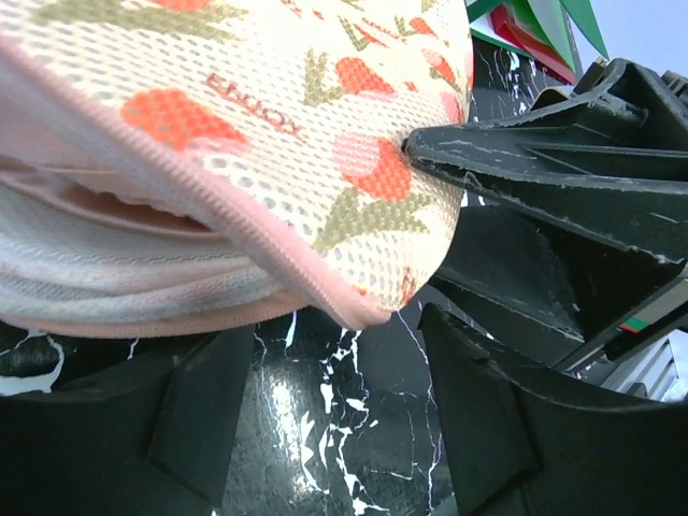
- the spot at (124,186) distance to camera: 8 cm.
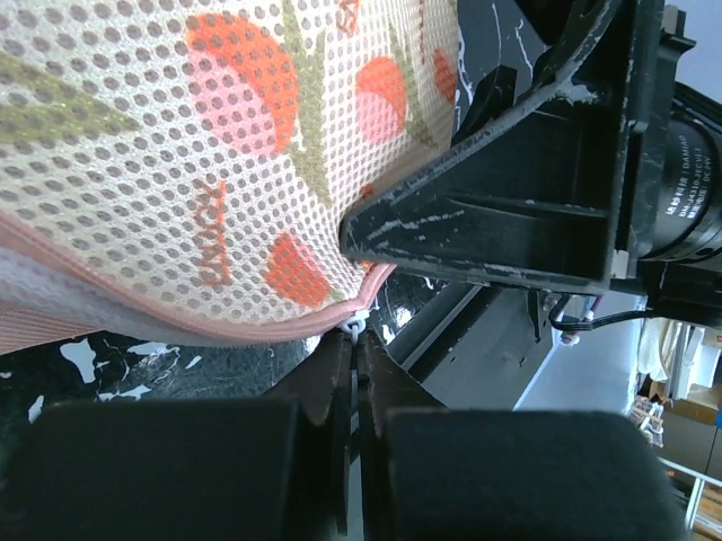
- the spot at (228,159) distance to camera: 10 cm.
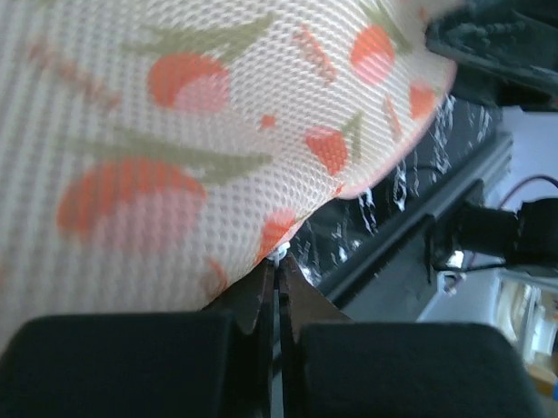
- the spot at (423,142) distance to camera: 37 cm.
